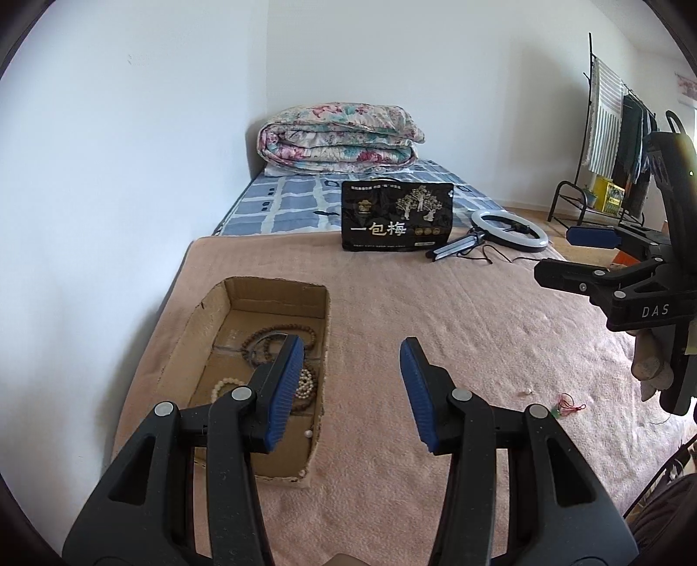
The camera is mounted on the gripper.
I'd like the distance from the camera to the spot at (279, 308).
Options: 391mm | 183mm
391mm
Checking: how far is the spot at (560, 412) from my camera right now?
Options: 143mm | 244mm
244mm
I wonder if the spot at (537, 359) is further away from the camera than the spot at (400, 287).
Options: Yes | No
No
